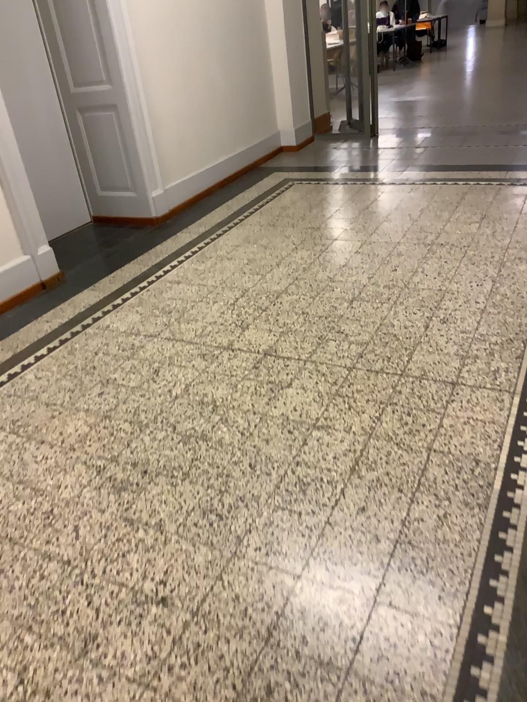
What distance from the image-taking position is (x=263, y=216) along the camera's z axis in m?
4.36

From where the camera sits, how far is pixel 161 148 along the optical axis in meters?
4.48

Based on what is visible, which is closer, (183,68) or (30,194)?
(30,194)

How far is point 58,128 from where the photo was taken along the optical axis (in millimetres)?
4348

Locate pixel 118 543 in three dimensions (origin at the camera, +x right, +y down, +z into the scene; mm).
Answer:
(-420, 582, 1701)

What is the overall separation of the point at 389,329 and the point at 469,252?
102cm

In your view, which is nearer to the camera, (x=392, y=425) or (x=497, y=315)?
(x=392, y=425)

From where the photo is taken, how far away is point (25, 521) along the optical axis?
1829 millimetres

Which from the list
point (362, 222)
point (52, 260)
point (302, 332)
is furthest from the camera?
point (362, 222)

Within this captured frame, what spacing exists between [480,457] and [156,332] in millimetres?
1661

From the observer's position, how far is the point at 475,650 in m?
1.31

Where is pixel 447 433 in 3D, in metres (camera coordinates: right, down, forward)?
(0.62, 0.30, 1.97)

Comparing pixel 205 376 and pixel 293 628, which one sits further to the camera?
pixel 205 376

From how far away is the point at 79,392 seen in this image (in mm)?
2477

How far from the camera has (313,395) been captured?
7.41 feet

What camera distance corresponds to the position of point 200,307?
10.1 feet

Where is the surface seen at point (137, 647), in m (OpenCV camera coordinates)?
(-0.30, 0.73, 1.41)

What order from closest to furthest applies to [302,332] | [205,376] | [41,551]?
[41,551] < [205,376] < [302,332]

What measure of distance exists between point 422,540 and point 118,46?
3800 millimetres

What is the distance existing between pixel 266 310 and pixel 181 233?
5.03 ft

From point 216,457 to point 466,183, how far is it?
3490 millimetres

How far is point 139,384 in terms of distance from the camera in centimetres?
248

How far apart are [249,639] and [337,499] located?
1.67ft
